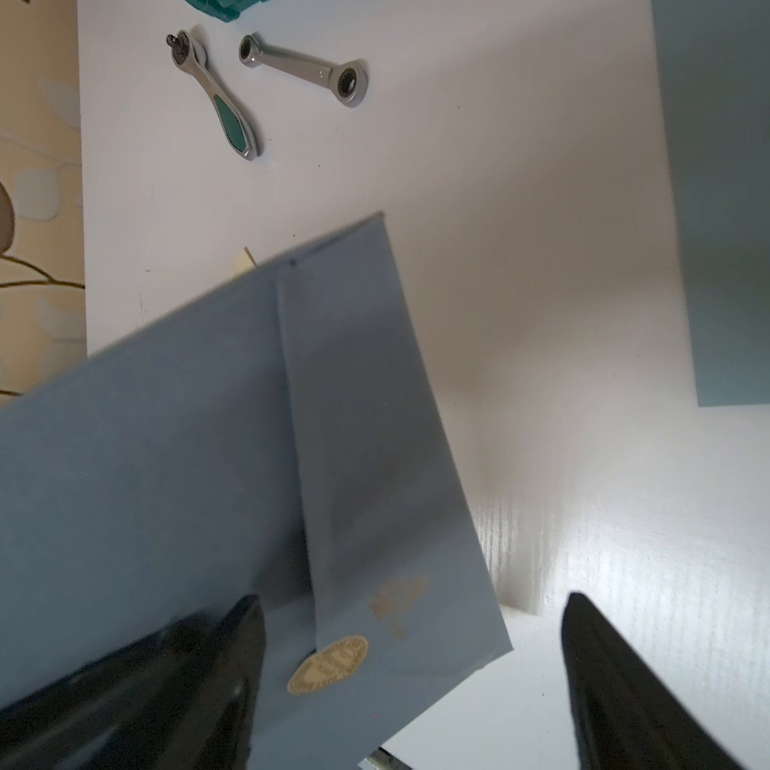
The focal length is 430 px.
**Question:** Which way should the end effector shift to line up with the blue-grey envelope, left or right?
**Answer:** Easy: left.

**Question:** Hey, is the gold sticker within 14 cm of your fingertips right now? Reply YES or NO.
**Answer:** YES.

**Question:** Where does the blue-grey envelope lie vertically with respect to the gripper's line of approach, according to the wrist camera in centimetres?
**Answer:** Move 4.2 cm up.

